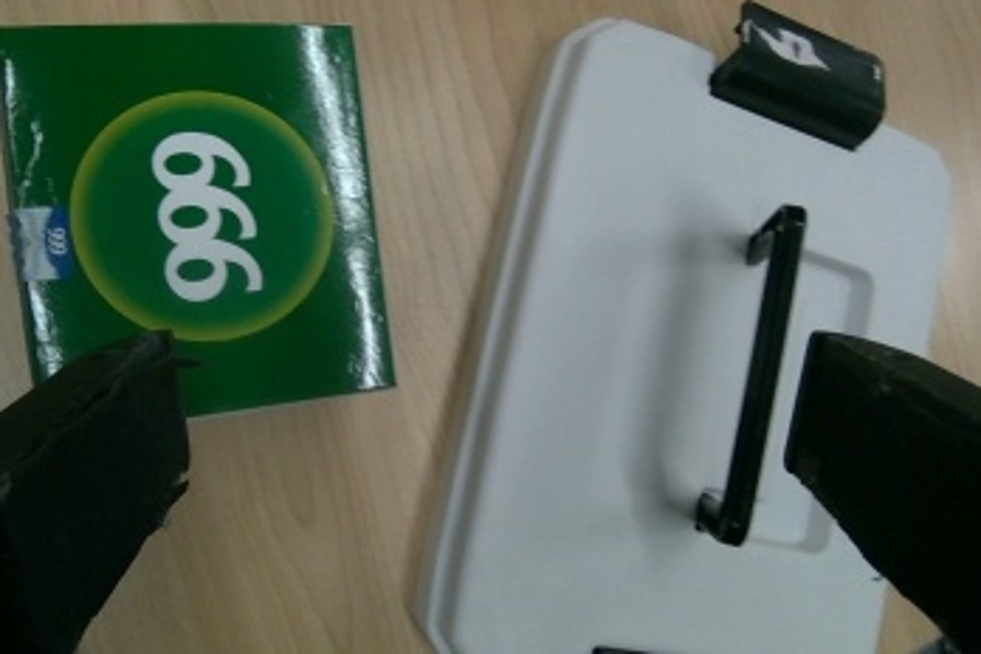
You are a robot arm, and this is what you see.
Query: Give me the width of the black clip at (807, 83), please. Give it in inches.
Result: Close to 1.3 inches.
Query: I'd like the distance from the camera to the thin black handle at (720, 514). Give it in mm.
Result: That's 180 millimetres.
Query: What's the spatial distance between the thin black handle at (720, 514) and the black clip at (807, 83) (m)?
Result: I get 0.155 metres.
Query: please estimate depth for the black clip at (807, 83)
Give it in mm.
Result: I'd say 218 millimetres.
